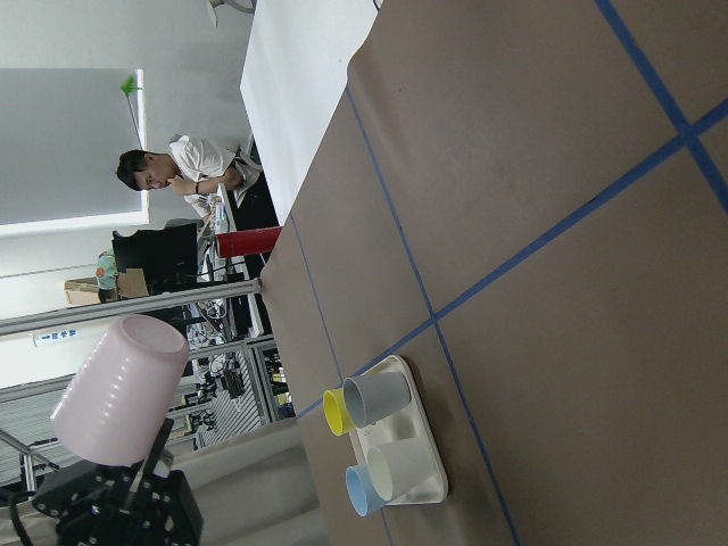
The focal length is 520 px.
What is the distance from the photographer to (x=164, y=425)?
494 millimetres

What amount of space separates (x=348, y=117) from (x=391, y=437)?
53.1 cm

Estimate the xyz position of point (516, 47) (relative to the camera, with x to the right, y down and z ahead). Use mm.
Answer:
(146, -214, 501)

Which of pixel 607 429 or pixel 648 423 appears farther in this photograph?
pixel 607 429

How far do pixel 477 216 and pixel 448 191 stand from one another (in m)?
0.059

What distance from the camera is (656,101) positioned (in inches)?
15.32

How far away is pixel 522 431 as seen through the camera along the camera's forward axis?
58.3 cm

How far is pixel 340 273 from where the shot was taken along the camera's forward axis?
0.974m

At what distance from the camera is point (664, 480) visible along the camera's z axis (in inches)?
17.00

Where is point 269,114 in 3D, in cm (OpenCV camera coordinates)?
(-27.9, -45.8, 153.2)

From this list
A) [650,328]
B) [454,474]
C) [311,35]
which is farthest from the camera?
[311,35]

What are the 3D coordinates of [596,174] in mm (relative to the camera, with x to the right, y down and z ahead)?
(197, -82, 445)

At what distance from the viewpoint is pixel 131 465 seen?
46.8 centimetres

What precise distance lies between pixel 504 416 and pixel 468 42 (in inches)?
16.51

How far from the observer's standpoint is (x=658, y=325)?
41.7cm

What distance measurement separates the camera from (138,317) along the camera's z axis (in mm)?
485

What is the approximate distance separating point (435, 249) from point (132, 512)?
0.441m

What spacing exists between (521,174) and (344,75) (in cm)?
64.8

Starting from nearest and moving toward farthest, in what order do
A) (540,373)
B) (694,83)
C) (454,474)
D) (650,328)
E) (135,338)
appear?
(694,83)
(650,328)
(135,338)
(540,373)
(454,474)

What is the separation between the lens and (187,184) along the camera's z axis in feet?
8.641

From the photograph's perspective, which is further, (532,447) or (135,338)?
(532,447)

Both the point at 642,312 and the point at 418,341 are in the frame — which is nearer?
the point at 642,312

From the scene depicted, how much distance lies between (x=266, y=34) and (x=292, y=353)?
871mm
